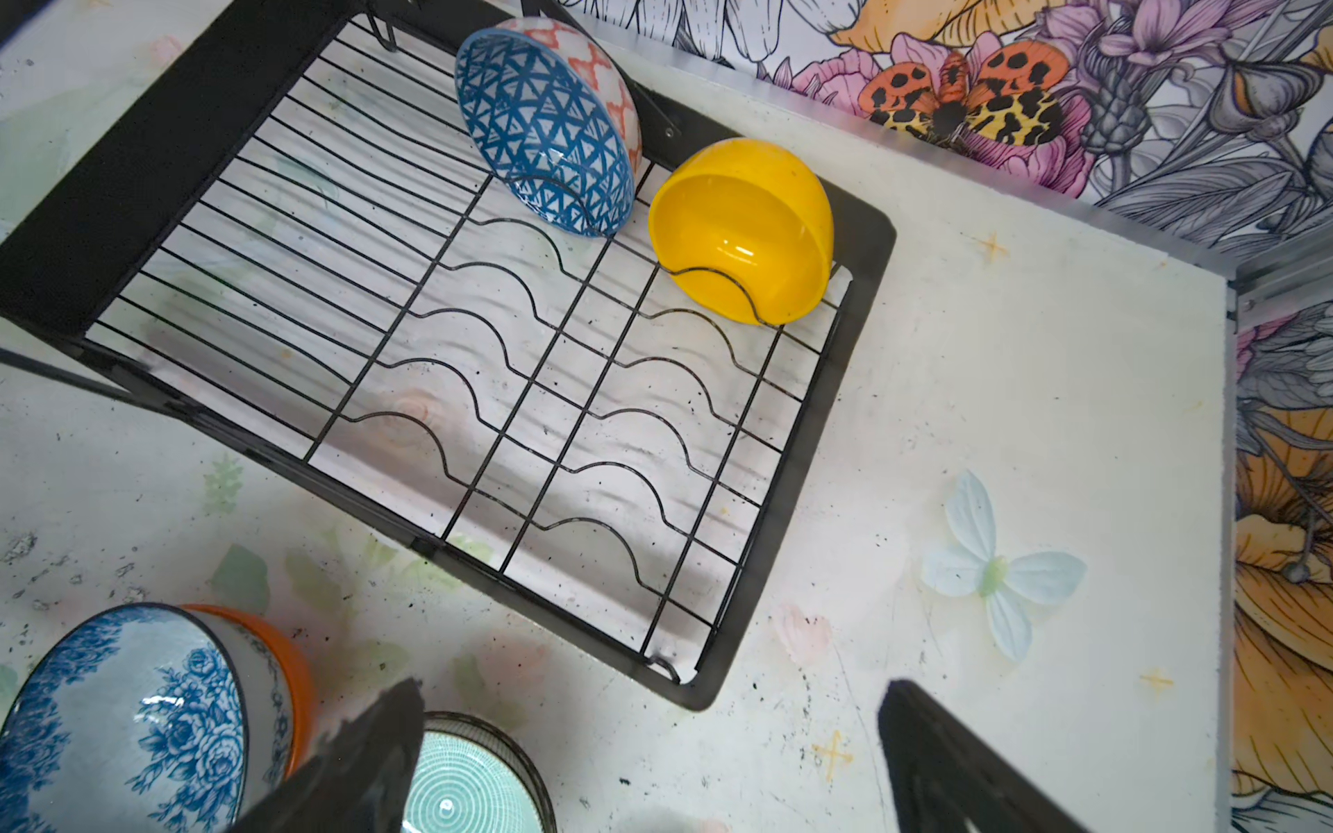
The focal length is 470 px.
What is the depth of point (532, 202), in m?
0.317
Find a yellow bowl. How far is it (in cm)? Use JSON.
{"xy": [738, 215], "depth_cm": 28.6}
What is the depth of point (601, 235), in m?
0.307
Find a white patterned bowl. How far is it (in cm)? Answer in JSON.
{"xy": [146, 738], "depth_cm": 22.6}
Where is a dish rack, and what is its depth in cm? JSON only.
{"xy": [284, 258], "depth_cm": 30.6}
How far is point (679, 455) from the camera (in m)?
0.294
